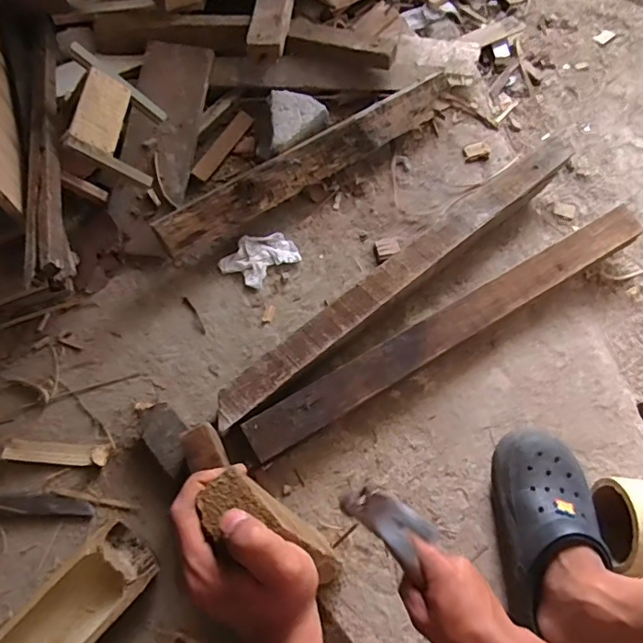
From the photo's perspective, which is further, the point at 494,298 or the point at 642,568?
the point at 494,298

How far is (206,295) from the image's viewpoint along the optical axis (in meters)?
0.860

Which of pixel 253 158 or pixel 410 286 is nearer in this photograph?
pixel 410 286

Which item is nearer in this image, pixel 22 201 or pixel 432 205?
pixel 22 201

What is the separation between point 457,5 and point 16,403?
116.6 cm

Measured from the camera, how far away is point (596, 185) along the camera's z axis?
0.967m

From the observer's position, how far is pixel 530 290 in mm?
804

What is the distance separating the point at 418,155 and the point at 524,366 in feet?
1.400

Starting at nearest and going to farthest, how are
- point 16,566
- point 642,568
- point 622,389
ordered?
point 642,568
point 16,566
point 622,389

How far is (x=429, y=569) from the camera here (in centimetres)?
49.7

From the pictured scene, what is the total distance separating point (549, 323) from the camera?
829 millimetres

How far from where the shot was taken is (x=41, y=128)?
797 mm

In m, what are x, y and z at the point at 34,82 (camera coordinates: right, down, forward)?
(-0.483, -0.403, 0.885)

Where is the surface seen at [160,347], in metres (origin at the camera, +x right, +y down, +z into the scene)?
(-0.254, 0.041, 0.827)

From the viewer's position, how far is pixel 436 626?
478 mm

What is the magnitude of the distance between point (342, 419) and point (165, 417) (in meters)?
0.250

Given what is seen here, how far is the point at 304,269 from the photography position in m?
0.875

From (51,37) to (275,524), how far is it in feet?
3.397

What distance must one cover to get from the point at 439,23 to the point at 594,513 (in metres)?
0.976

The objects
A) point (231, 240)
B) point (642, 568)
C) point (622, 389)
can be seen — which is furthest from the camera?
point (231, 240)

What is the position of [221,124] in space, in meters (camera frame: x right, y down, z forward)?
(-0.190, -0.376, 1.004)

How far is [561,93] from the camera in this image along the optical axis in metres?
1.069

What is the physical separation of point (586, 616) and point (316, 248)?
0.619 m
